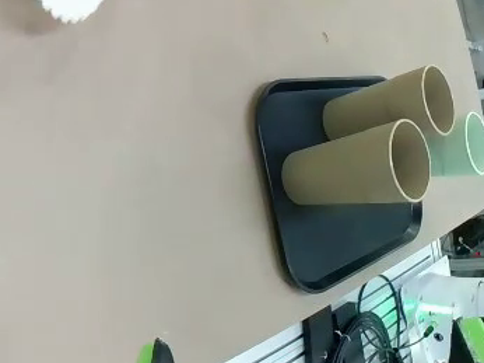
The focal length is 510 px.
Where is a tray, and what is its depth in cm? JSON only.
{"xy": [328, 243], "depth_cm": 65.5}
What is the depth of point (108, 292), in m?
0.432
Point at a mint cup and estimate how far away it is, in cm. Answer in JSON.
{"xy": [462, 153], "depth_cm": 64.0}
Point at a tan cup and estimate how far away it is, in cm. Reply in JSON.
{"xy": [378, 166], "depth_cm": 49.5}
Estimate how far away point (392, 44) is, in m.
0.844
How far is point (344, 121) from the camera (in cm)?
64.3
